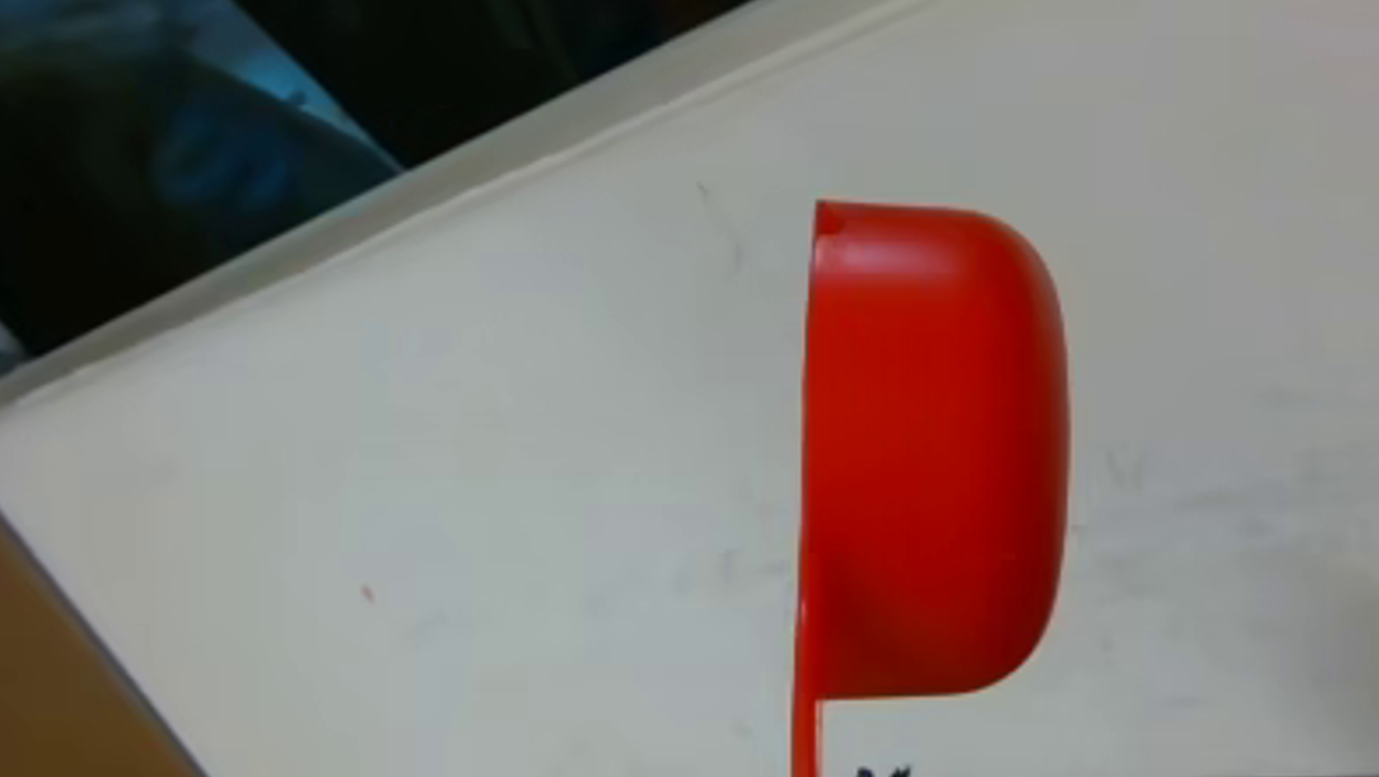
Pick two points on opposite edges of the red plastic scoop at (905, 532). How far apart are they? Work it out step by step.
True size ≈ 2.4 cm
Edges: (802, 529), (1061, 538)
Size in the image = sqrt((1061 - 802)^2 + (538 - 529)^2) = 259 px
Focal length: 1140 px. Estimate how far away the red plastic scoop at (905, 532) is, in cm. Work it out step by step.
Depth = focal length * true size / size in the image = 1140 * 2.4 / 259 = 10.6 cm
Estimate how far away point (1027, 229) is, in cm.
42.1
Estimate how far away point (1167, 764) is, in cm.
52.1
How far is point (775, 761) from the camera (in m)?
0.636
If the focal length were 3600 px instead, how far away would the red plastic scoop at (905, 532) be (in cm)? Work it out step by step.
Depth = focal length * true size / size in the image = 3600 * 2.4 / 259 = 33.4 cm
